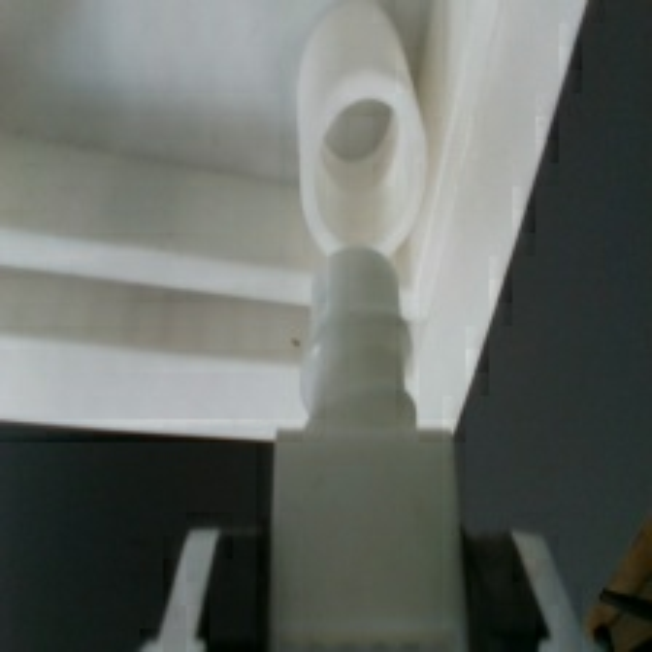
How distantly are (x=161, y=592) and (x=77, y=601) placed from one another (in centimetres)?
4.0

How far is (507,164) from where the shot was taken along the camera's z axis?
121 millimetres

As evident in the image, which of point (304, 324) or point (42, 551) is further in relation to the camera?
point (42, 551)

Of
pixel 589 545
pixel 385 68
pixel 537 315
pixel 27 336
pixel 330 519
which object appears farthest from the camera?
pixel 589 545

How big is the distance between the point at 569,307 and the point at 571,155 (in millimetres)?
40

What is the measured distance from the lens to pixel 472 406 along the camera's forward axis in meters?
0.20

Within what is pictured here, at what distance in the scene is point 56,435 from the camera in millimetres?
184

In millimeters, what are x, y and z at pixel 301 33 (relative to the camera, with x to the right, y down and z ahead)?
(-8, -46, 131)

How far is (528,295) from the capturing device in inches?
7.00

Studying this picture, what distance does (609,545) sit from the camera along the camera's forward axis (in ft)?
0.82

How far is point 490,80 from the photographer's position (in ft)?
0.37

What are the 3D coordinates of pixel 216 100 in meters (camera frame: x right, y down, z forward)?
(-0.033, -0.036, 0.135)

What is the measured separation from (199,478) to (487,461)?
131 mm

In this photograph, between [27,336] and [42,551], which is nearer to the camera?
[27,336]

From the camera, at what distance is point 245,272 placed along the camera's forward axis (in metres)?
0.13

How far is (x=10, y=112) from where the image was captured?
0.13 meters

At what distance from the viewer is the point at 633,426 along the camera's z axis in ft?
0.70

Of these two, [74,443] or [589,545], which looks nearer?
[74,443]

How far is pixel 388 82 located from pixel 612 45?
83 mm

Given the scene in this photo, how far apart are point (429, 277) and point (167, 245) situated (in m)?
0.07

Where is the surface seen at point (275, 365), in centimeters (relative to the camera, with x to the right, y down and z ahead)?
(-1.8, 0.8, 14.6)

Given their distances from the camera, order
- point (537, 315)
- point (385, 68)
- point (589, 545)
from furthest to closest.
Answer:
point (589, 545)
point (537, 315)
point (385, 68)

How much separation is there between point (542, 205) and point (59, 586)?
0.23 metres
